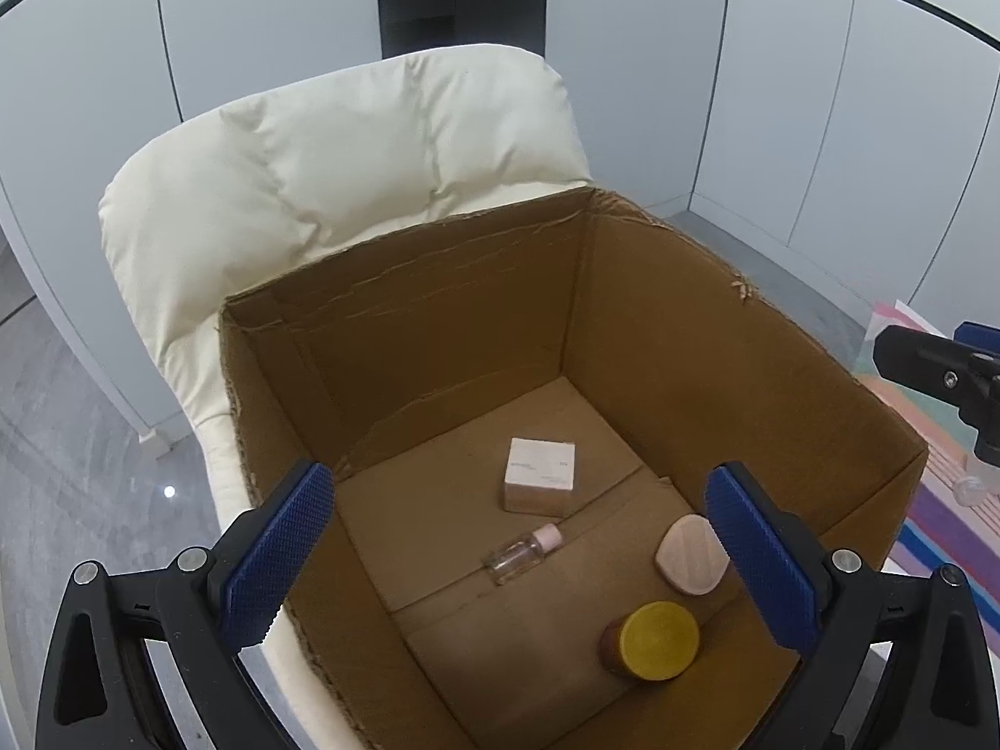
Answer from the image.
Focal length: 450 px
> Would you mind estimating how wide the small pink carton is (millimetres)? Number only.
53
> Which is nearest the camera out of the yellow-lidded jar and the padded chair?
yellow-lidded jar
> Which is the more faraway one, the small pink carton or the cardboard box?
small pink carton
